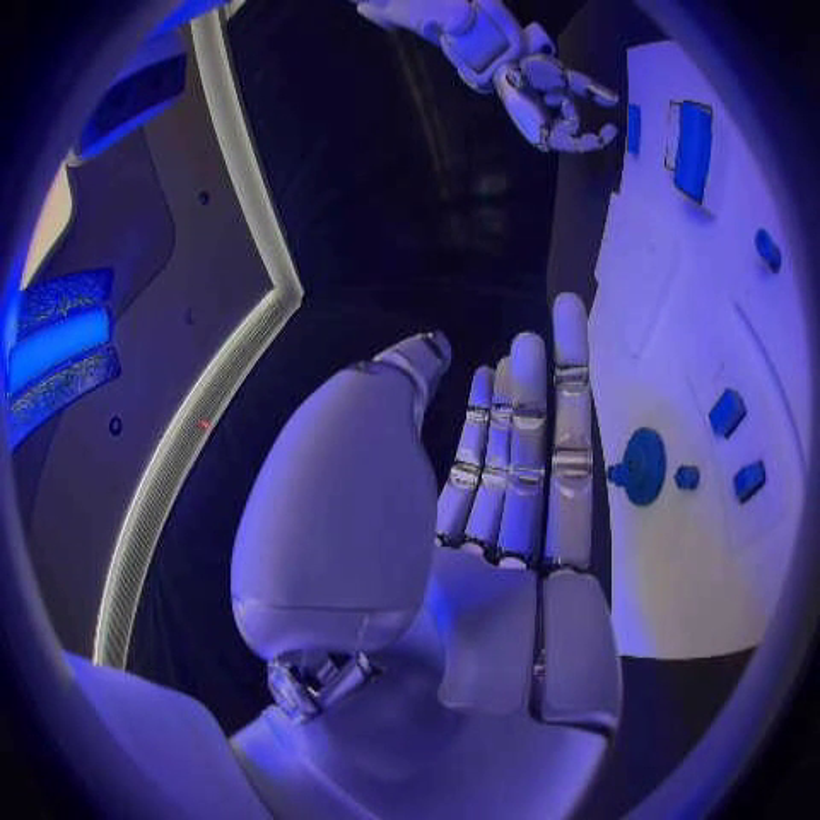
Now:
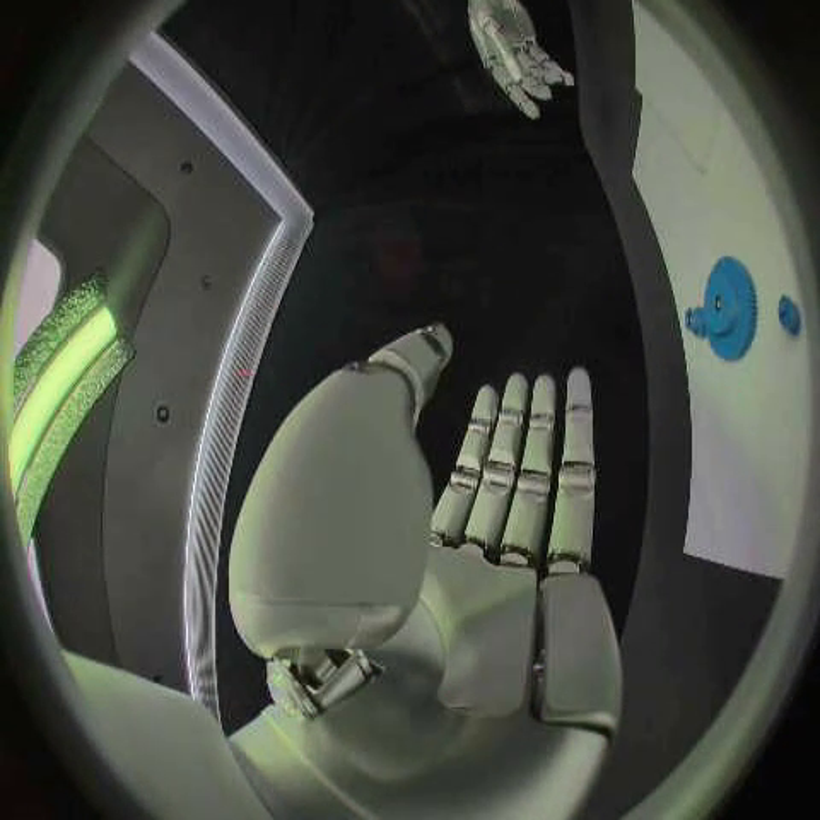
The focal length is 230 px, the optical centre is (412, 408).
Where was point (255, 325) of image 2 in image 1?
[224, 380]
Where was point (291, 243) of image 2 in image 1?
[275, 315]
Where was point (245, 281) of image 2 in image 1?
[225, 332]
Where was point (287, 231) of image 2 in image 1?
[275, 302]
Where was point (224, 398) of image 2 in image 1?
[178, 440]
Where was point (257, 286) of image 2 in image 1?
[235, 342]
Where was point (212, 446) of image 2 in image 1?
[155, 483]
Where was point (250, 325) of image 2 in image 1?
[219, 378]
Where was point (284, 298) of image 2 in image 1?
[258, 365]
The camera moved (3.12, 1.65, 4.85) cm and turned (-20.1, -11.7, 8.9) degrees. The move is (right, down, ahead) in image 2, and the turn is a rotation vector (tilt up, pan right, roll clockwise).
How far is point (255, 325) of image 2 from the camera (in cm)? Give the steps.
Match in image 1: (224, 380)
Lens distortion: too large to triangulate
Depth: about 114.6 cm
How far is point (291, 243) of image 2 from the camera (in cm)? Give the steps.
Match in image 1: (275, 315)
Lens distortion: too large to triangulate
Depth: about 115.5 cm
